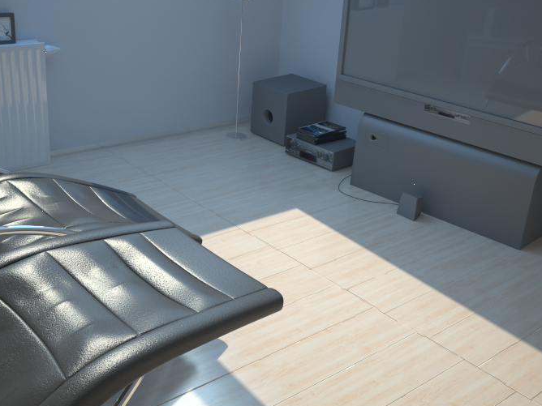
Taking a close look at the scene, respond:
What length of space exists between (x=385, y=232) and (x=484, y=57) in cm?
112

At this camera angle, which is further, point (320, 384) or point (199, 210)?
point (199, 210)

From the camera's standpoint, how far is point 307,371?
9.37 ft

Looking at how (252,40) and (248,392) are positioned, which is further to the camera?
(252,40)

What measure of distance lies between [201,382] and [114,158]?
8.20ft

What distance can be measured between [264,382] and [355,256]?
3.88ft

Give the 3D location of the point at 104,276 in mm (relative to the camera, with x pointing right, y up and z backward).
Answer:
(-475, -210, -2073)

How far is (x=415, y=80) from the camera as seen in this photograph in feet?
13.9

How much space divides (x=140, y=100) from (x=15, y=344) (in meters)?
3.49

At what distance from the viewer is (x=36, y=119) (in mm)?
4557

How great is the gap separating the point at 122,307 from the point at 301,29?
4.07m

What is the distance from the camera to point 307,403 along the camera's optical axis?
2680 millimetres

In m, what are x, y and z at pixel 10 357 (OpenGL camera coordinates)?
(-0.65, -0.38, -1.82)

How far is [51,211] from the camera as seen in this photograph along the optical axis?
2.85 metres

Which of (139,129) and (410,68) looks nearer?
(410,68)

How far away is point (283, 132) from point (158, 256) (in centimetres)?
321

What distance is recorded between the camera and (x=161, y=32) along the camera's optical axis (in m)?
5.07

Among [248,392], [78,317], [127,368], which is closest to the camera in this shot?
[127,368]

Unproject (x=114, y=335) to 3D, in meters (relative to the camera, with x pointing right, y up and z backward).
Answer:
(-0.38, -0.32, -1.78)

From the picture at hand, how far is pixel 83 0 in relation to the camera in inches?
182

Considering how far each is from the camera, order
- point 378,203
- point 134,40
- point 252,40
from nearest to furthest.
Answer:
point 378,203 → point 134,40 → point 252,40

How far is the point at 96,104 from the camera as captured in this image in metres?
4.93

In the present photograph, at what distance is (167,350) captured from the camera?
5.74ft
